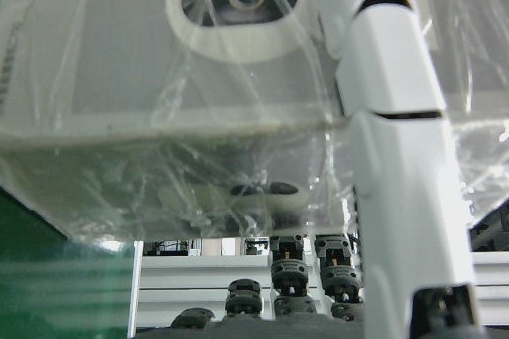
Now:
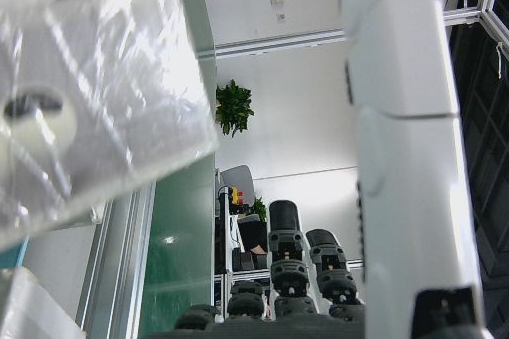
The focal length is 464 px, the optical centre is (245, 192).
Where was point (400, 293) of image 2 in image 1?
moved
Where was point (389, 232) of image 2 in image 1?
moved
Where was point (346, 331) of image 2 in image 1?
on the gripper
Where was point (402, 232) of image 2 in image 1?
moved
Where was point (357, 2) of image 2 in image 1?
moved
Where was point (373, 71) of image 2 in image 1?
moved
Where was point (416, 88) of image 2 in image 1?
moved
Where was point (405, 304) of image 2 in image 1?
moved
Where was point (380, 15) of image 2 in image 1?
moved
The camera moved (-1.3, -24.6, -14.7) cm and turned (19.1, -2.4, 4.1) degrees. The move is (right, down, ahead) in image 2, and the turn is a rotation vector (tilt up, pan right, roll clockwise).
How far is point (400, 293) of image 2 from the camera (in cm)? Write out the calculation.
Same point in image 1: it moved, so can't triangulate
Depth ≈ 9.0 cm
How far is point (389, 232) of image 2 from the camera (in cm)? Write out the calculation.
Same point in image 1: it moved, so can't triangulate
Depth ≈ 9.2 cm
